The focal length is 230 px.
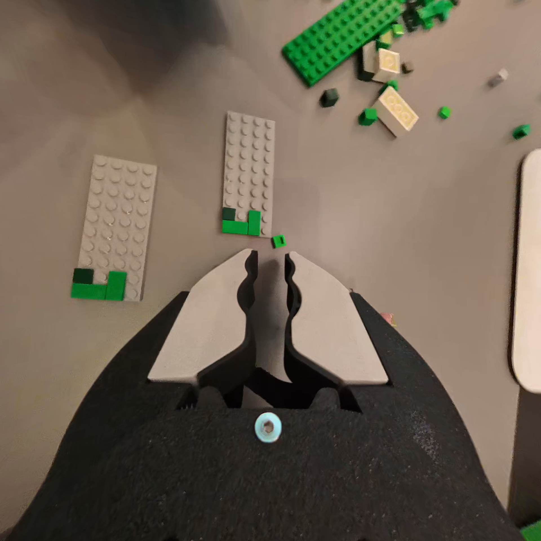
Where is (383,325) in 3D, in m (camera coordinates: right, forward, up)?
(0.039, 0.079, -0.019)

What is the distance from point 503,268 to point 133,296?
0.301 m

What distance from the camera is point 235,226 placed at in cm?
14.3

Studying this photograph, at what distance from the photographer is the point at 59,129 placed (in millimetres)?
126

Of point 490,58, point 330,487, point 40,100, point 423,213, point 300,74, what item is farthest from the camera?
point 490,58

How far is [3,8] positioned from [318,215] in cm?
20.9

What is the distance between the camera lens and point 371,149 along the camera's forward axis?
17.8 centimetres

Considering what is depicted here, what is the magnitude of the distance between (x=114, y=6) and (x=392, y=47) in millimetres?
203

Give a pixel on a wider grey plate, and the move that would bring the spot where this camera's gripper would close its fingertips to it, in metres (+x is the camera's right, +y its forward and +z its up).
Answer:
(117, 225), offset (-0.087, -0.014, 0.016)

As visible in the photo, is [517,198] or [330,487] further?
[517,198]

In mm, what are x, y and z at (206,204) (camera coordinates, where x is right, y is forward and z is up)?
(-41, 145, 42)

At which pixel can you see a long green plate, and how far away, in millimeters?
[336,40], 163 millimeters

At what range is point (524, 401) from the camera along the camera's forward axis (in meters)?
0.205

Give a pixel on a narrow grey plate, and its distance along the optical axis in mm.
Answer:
(248, 170), 152 mm

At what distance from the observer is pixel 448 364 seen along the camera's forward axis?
0.613 ft

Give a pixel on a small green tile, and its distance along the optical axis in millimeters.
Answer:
[278,241], 155 millimeters

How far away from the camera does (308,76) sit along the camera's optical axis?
0.529 feet

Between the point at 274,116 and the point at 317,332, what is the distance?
0.154 metres

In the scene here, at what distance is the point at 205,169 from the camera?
146 mm

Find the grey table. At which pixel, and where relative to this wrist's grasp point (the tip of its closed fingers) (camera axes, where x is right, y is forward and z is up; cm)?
(366,234), offset (7.3, 3.0, 1.8)

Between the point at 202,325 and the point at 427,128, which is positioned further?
the point at 427,128

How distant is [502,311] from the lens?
0.204 m
